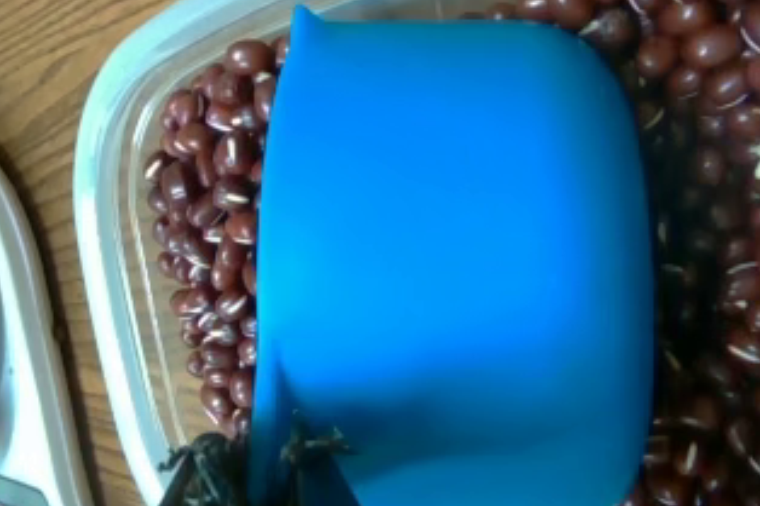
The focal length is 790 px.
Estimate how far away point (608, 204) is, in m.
0.095
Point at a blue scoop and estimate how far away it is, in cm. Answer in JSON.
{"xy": [461, 294], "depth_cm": 9.1}
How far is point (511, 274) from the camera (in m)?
0.091
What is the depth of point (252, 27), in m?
0.132
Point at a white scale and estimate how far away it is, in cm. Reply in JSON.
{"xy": [3, 473], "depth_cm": 34.3}
